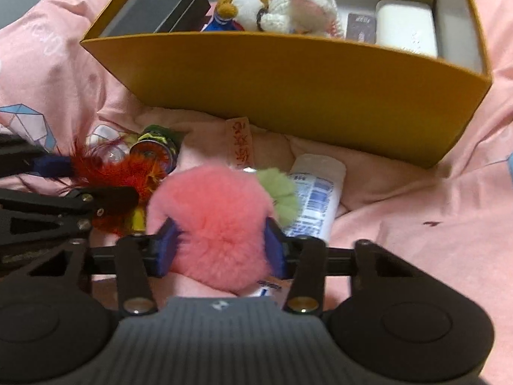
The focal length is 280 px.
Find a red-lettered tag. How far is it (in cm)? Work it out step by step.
Location: (240, 144)
Opposite edges: (227, 144), (252, 141)
Size in the image = √((252 - 227)² + (144 - 141)²) = 25 px
Physical size ≈ 2.0 cm
Distance = focal length · physical size / size in the image = 280 · 2.0 / 25 = 22.4 cm
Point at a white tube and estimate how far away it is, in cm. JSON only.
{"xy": [317, 201], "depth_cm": 18.0}
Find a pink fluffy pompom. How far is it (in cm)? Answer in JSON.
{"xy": [215, 220], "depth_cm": 13.4}
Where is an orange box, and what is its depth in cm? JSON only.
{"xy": [283, 84], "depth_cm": 16.5}
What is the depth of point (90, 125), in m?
0.288
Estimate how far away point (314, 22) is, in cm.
17.6
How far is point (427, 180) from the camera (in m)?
0.154
